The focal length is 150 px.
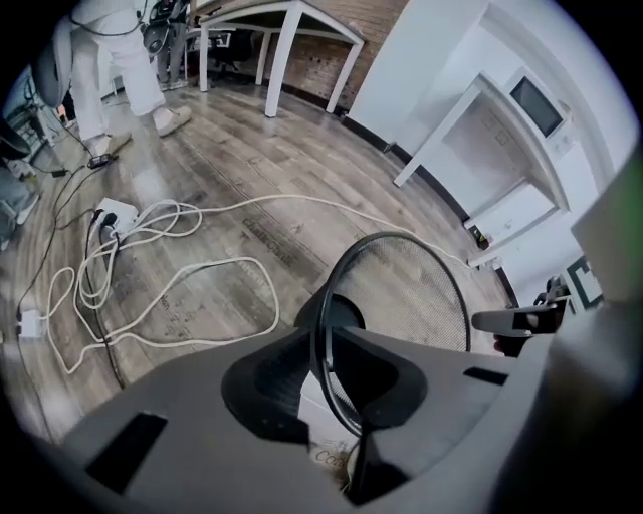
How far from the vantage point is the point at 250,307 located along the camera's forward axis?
32.1cm

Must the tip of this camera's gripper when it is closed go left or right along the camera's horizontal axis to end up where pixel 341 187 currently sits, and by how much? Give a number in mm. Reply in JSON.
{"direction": "right", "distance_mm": 82}

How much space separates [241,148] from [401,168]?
1.112m

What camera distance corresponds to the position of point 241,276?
1.128 ft

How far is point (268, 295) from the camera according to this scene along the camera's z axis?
1.138 feet

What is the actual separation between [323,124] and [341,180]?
2.255 feet

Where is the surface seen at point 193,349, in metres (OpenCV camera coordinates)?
(-0.273, 0.204, 0.237)

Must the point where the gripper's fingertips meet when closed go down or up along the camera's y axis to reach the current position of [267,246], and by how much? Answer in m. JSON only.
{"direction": "up", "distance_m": 0.077}

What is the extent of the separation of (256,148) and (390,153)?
111.1 cm

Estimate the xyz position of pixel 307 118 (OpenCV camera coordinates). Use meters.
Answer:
(-0.093, -1.021, 0.906)

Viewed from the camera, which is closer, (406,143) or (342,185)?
(342,185)

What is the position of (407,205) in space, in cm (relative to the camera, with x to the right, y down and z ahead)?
(49.2, -28.3, 76.8)

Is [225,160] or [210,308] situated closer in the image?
[210,308]

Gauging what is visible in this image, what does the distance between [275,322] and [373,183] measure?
78.0cm

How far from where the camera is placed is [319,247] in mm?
454

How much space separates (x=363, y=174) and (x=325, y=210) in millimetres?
411

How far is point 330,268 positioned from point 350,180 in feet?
1.569

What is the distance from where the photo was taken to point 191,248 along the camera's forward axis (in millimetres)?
325

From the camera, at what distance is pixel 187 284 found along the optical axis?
288 mm

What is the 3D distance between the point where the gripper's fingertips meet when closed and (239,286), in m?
0.300

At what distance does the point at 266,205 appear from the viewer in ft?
1.500

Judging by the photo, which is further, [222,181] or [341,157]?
[341,157]

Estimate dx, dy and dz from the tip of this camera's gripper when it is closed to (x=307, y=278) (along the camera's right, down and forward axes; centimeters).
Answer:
(-4.1, 0.9, 28.9)

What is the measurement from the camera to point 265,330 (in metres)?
0.310

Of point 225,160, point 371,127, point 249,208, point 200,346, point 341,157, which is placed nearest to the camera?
point 200,346

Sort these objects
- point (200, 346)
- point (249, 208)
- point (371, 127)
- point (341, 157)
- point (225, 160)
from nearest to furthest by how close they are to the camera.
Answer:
point (200, 346), point (249, 208), point (225, 160), point (341, 157), point (371, 127)

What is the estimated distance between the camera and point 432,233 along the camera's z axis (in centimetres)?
74.9
